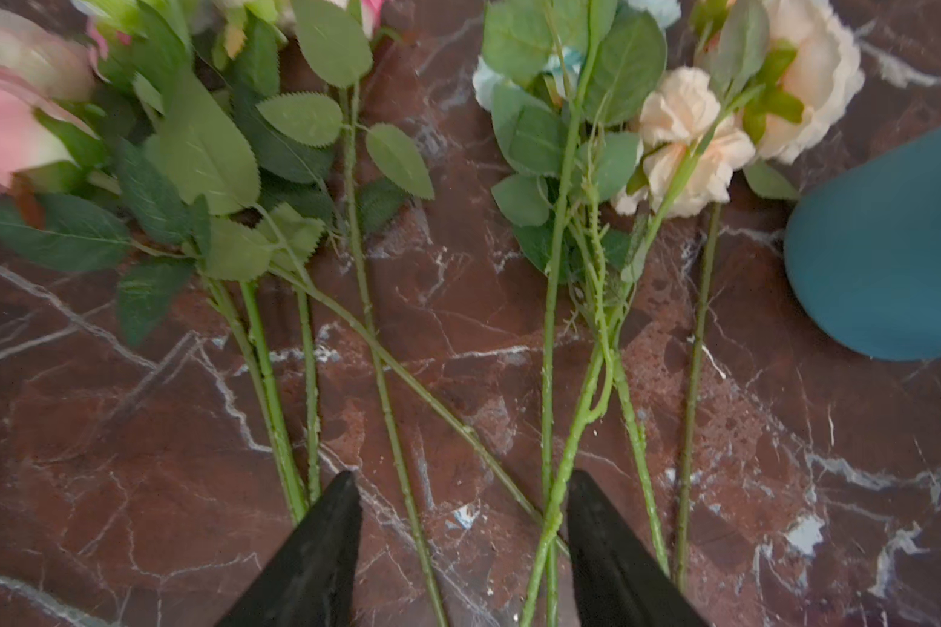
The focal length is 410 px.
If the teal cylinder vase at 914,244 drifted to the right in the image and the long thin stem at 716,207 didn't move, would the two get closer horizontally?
no
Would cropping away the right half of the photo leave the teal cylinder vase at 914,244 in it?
no
